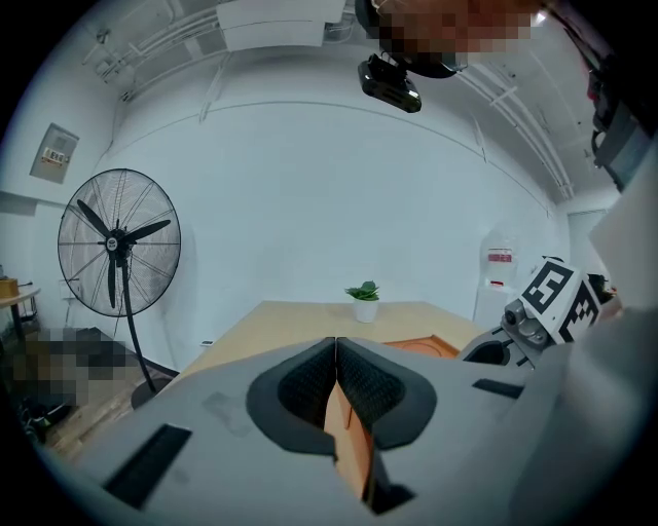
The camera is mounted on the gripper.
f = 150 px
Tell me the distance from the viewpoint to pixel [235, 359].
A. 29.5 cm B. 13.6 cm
A.
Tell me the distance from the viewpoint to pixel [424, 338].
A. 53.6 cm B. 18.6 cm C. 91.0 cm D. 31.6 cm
D.
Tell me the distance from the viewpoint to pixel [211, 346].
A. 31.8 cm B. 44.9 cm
A.
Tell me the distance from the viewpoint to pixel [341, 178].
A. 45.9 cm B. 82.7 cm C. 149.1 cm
B.
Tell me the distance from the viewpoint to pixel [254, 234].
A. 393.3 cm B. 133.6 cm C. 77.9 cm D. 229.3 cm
C.
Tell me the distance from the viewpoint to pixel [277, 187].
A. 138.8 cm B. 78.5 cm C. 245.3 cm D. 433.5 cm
B.
